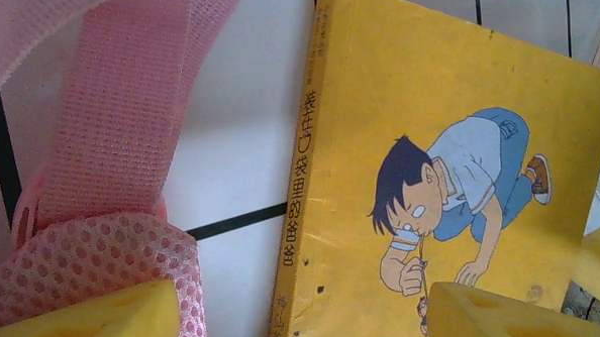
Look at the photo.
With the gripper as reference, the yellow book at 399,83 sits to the right.
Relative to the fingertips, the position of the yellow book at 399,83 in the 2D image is higher.
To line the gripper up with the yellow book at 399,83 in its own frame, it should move 3.5 cm to the right and 3.3 cm up.
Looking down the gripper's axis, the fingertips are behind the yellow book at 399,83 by 6.9 cm.
